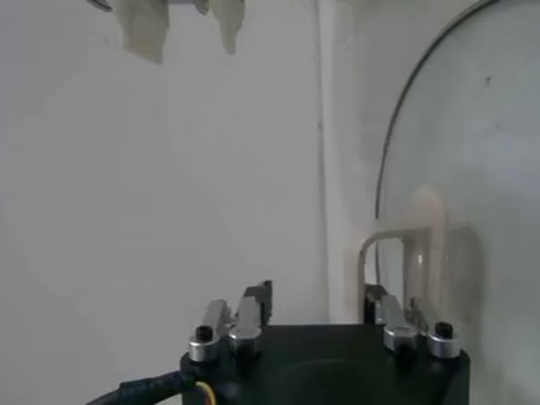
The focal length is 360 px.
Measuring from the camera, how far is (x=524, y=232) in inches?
5.72

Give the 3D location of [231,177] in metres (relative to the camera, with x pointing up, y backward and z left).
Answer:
(0.039, -0.580, 0.060)

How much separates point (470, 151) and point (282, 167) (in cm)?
40.9

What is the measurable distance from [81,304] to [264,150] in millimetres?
389

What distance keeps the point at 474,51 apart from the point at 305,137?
40.5cm

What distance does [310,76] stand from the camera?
0.56 metres

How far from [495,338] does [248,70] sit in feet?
1.62

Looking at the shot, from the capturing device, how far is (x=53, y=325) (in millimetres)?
610

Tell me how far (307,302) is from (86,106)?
0.47 m

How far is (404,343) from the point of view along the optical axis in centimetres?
14.9

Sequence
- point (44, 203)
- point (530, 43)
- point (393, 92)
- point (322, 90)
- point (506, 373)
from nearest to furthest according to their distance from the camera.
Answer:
1. point (530, 43)
2. point (506, 373)
3. point (393, 92)
4. point (322, 90)
5. point (44, 203)

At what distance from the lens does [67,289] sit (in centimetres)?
60.2

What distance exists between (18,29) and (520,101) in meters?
0.65

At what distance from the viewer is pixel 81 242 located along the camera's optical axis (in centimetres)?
59.1

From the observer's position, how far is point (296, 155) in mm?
577

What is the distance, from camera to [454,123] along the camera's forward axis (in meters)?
0.19

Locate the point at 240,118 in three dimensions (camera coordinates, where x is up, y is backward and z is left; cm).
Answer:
(13.1, -56.8, 4.5)

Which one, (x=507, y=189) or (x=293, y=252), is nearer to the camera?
(x=507, y=189)

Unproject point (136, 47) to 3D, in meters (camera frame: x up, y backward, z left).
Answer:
(0.101, -0.242, 0.086)

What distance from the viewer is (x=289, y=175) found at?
58.1 centimetres

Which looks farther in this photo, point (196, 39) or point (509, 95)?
point (196, 39)

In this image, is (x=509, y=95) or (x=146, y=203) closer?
(x=509, y=95)

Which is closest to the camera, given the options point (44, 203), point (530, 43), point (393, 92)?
point (530, 43)
